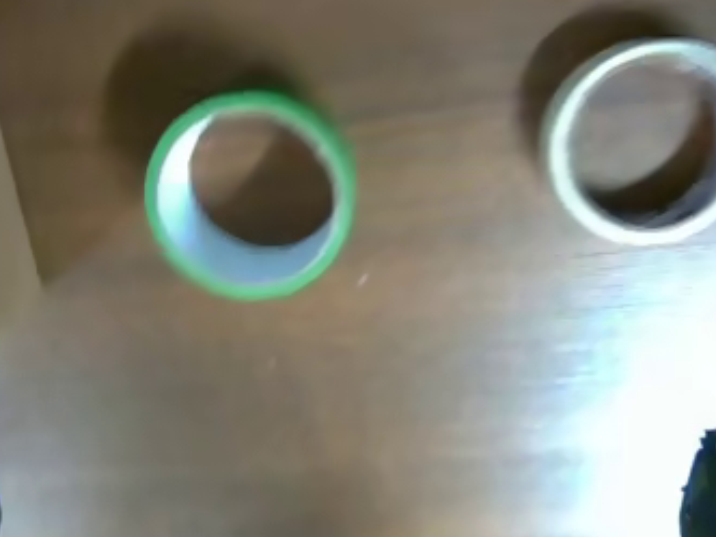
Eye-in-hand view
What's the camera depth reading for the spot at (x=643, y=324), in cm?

36.5

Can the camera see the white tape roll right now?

yes

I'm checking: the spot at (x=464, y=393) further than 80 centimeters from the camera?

no

